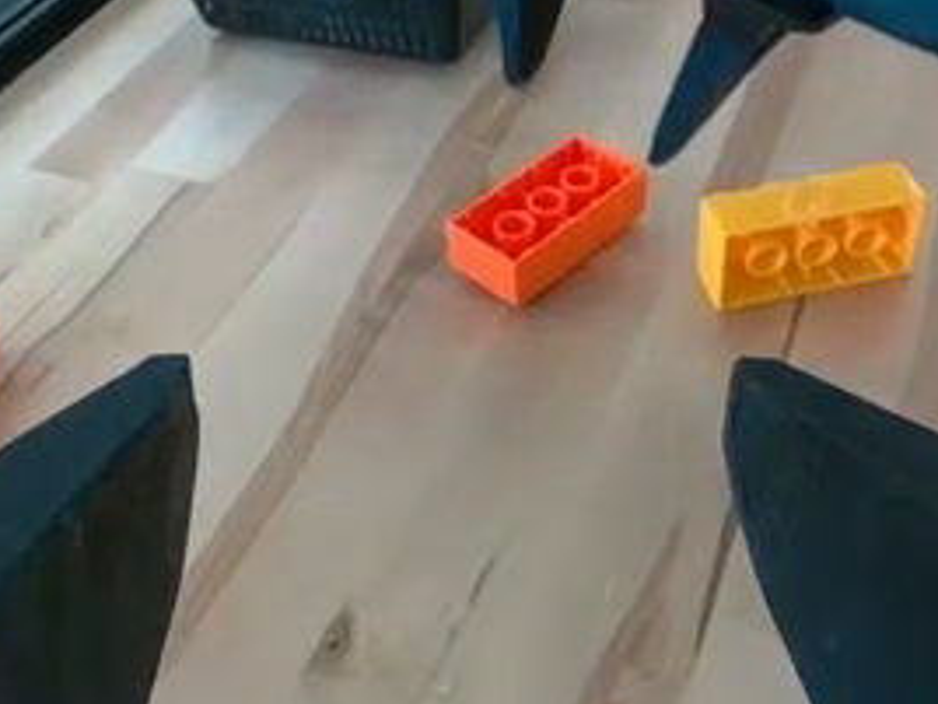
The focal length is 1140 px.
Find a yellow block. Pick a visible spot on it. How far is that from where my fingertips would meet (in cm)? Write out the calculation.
Where the fingertips would meet: pixel (468, 404), depth ≈ 11.0 cm
Yellow block: pixel (813, 232), depth ≈ 34.3 cm
Forward = object depth - fingertip depth = 34.3 - 11.0 = 23.3 cm
Right of the fingertips ≈ 12.6 cm
Down from the fingertips ≈ -1.1 cm
Straight-line distance = √(forward² + right² + down²) = √(23.3² + 12.6² + (-1.1)²) = 26.5 cm
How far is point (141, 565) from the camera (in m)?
0.088
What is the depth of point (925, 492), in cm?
7.6
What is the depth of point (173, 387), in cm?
9.8
